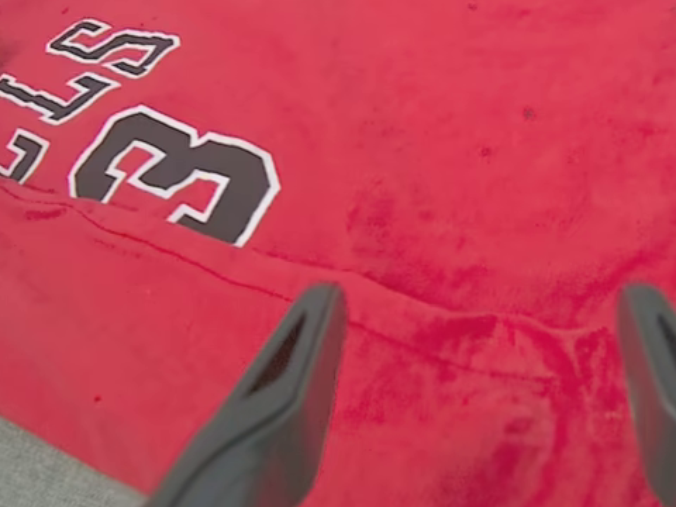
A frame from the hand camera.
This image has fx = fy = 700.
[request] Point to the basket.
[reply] No basket in this image
[request] Looking at this photo, what's the depth of the spot at <299, 261>? Round it. Spell it out.
[reply] Twenty centimetres
[request] What's the distance from my viewpoint to the spot at <254, 327>? Round it. Spell it out.
[reply] Nineteen centimetres
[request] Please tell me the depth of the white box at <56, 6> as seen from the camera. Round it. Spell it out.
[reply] White box not found
[request] Ranking the spot at <585, 480> and the garment at <490, 75> by distance from the camera, which comes out farther?
[reply] The garment at <490, 75>
